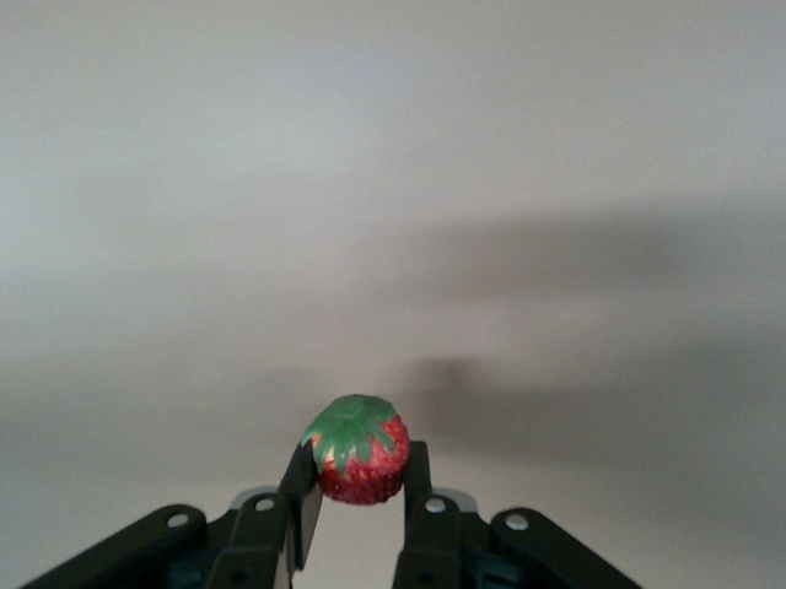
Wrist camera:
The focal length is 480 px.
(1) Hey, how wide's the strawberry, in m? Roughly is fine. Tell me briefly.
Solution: I'd say 0.03 metres.
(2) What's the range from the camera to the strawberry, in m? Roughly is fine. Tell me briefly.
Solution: It's roughly 0.14 metres from the lens.
